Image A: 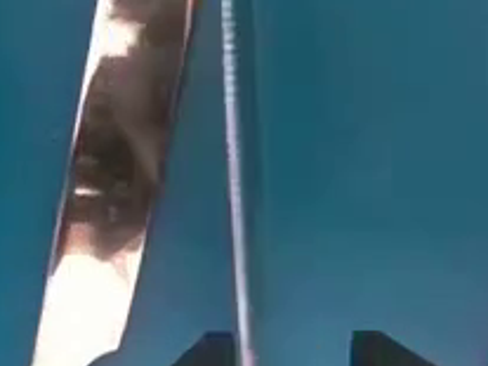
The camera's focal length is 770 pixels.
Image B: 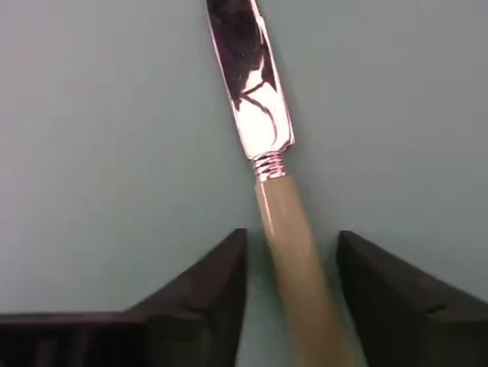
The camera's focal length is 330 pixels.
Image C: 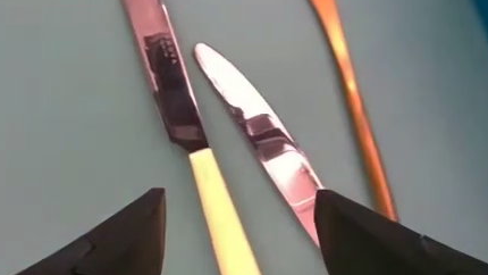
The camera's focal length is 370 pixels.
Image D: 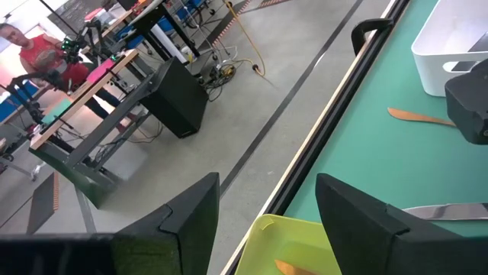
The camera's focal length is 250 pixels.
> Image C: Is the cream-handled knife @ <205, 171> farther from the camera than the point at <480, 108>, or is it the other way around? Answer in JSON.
{"result": "point at <480, 108>"}
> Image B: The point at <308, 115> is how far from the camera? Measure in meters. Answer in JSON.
{"result_m": 0.106}
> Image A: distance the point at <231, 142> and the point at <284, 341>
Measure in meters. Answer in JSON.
{"result_m": 0.039}
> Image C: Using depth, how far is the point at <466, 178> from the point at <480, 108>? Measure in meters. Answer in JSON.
{"result_m": 0.036}
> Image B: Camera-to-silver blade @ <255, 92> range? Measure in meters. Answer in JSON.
{"result_m": 0.106}
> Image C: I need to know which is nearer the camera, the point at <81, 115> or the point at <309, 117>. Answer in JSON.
{"result": "point at <81, 115>"}
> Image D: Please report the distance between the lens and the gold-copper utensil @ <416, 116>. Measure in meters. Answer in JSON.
{"result_m": 0.346}
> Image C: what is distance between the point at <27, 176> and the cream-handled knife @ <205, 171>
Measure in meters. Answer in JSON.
{"result_m": 0.069}
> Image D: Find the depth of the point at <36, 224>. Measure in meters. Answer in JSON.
{"result_m": 2.974}
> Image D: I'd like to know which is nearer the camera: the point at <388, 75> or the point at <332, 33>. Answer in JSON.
{"result": "point at <388, 75>"}
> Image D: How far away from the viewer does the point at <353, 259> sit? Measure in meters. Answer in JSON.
{"result_m": 0.077}
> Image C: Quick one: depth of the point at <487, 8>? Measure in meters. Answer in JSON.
{"result_m": 0.171}
